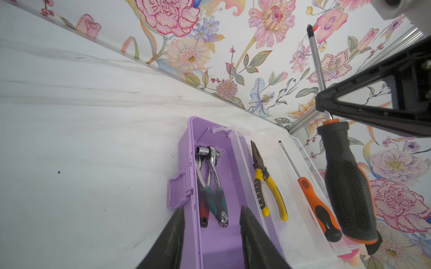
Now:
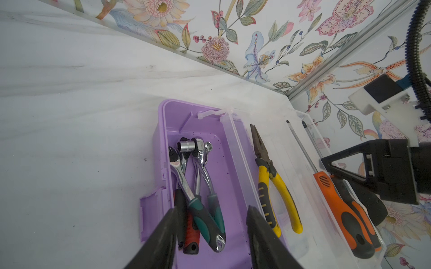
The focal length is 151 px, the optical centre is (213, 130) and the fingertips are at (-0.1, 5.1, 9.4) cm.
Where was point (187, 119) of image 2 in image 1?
[204, 133]
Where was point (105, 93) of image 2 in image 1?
[150, 110]
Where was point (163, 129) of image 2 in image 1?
[190, 132]
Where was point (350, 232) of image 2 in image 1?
[322, 219]
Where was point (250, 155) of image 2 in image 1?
[250, 161]
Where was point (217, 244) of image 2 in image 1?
[222, 218]
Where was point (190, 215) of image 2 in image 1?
[203, 198]
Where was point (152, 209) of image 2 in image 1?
[178, 187]
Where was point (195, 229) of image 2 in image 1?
[206, 208]
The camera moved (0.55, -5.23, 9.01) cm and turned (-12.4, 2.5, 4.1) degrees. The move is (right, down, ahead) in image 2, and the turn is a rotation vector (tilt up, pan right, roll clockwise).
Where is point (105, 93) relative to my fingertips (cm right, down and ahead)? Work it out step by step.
Same point in image 1: (150, 110)
Lens distortion: small
Corrected for the turn = (150, 110) rotated by (12.4, -2.5, -4.1) degrees = (136, 80)
Parallax in x = 136 - 105 = 31 px
Pixels from centre = 136 - 213 = -77 px
Depth = (focal length · move right - pixels from centre · move ahead) / parallax = (151 · 0.55 - (-77) · 9.01) / 31 = (83.05 - (-693.77)) / 31 = 776.82 / 31 = 25.1 cm
Right of the camera ≈ -17.9 cm
Down from the camera ≈ -5.8 cm
From the fingertips = (right, down, depth) - fingertips = (-17.9, -5.8, 25.1) - (-0.1, 5.1, 9.4) = (-17.8, -10.9, 15.7) cm
Between the fingers? no
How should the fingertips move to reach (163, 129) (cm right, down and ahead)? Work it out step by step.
Same point in image 1: (190, 132)
Lens distortion: small
Corrected for the turn = (190, 132) rotated by (12.4, -2.5, -4.1) degrees = (182, 101)
Parallax in y = 101 - 129 = -28 px
Pixels from centre = 101 - 130 = -29 px
Depth = (focal length · move down - pixels from centre · move ahead) / parallax = (151 · (-5.23) - (-29) · 9.01) / (-28) = (-789.73 - (-261.29)) / (-28) = -528.44 / (-28) = 18.9 cm
Right of the camera = (x - centre x) · depth / focal length = (163 - 213) · 18.9 / 151 = -6.3 cm
Down from the camera = (y - centre y) · depth / focal length = (129 - 130) · 18.9 / 151 = -0.1 cm
From the fingertips = (right, down, depth) - fingertips = (-6.3, -0.1, 18.9) - (-0.1, 5.1, 9.4) = (-6.2, -5.2, 9.5) cm
Between the fingers? no
